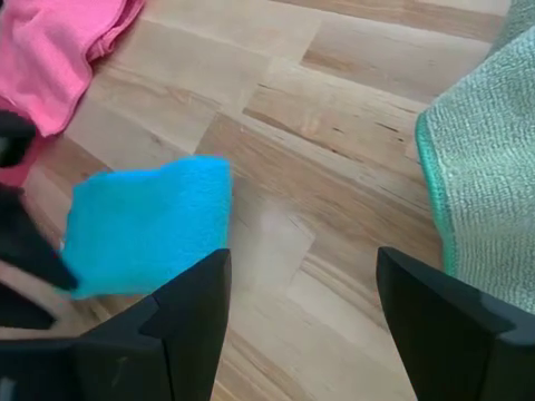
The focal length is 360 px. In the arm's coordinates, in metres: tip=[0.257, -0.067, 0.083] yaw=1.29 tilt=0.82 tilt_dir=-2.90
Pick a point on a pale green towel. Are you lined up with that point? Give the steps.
Pale green towel: pixel (521, 129)
Where the gripper would land, going straight down: (380, 290)
Offset right in the image ≈ 0.070 m
Offset up in the image ≈ 0.057 m
Image right, in the arm's axes = (cos(yaw), sin(yaw)) = (cos(1.29), sin(1.29)) = (0.277, 0.961)
Image up, in the arm's axes = (-sin(yaw), cos(yaw)) = (-0.961, 0.277)
Move = offset right × image right + offset up × image up = 0.070 × (0.277, 0.961) + 0.057 × (-0.961, 0.277) = (-0.035, 0.083) m
Target = tip + move = (0.257, -0.067) + (-0.035, 0.083) = (0.222, 0.016) m
Length of the move = √((-0.035)² + 0.083²) = 0.090 m
Lined up (within 0.02 m)? 0.090 ≥ 0.02, so no
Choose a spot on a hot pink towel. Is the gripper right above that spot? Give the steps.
Hot pink towel: pixel (58, 32)
Where the gripper would land, going straight down: (380, 290)
Offset right in the image ≈ -0.284 m
Offset up in the image ≈ 0.260 m
Image right, in the arm's axes = (cos(yaw), sin(yaw)) = (cos(1.29), sin(1.29)) = (0.277, 0.961)
Image up, in the arm's axes = (-sin(yaw), cos(yaw)) = (-0.961, 0.277)
Move = offset right × image right + offset up × image up = -0.284 × (0.277, 0.961) + 0.260 × (-0.961, 0.277) = (-0.329, -0.201) m
Target = tip + move = (0.257, -0.067) + (-0.329, -0.201) = (-0.072, -0.268) m
Length of the move = √((-0.329)² + (-0.201)²) = 0.386 m
Lined up (within 0.02 m)? 0.386 ≥ 0.02, so no
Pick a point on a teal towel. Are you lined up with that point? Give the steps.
Teal towel: pixel (182, 201)
Where the gripper would land, going straight down: (380, 290)
Offset right in the image ≈ -0.087 m
Offset up in the image ≈ 0.046 m
Image right, in the arm's axes = (cos(yaw), sin(yaw)) = (cos(1.29), sin(1.29)) = (0.277, 0.961)
Image up, in the arm's axes = (-sin(yaw), cos(yaw)) = (-0.961, 0.277)
Move = offset right × image right + offset up × image up = -0.087 × (0.277, 0.961) + 0.046 × (-0.961, 0.277) = (-0.068, -0.071) m
Target = tip + move = (0.257, -0.067) + (-0.068, -0.071) = (0.189, -0.138) m
Length of the move = √((-0.068)² + (-0.071)²) = 0.098 m
Lined up (within 0.02 m)? 0.098 ≥ 0.02, so no
